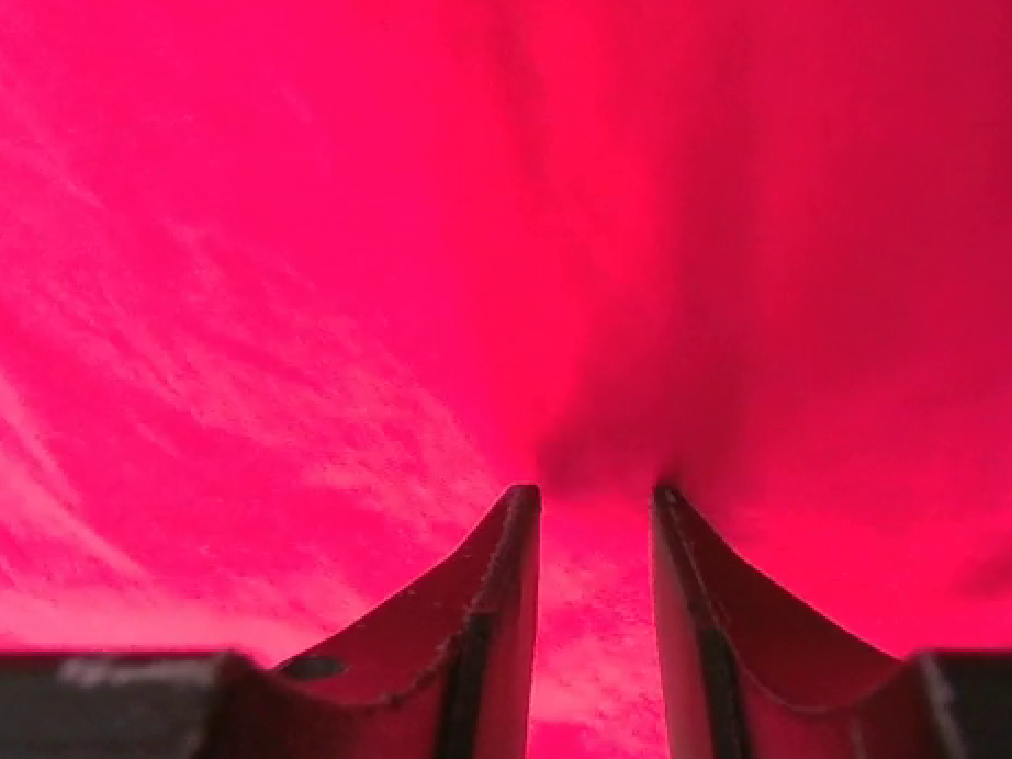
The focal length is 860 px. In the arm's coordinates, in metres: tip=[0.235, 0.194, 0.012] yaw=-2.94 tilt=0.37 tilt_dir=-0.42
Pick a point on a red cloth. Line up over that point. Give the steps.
Red cloth: pixel (343, 200)
Going straight down, the gripper lands at: (595, 506)
Error right in the image ≈ -0.038 m
Error up in the image ≈ 0.053 m
Image right, in the arm's axes = (cos(yaw), sin(yaw)) = (cos(-2.94), sin(-2.94)) = (-0.980, -0.200)
Image up, in the arm's axes = (-sin(yaw), cos(yaw)) = (0.200, -0.980)
Move = error right × image right + error up × image up = -0.038 × (-0.980, -0.200) + 0.053 × (0.200, -0.980) = (0.048, -0.044) m
New position = tip + move = (0.235, 0.194) + (0.048, -0.044) = (0.283, 0.150) m
Distance to move = √(0.048² + (-0.044)²) = 0.065 m
Lined up before the move (within 0.02 m)? 0.065 ≥ 0.02, so no
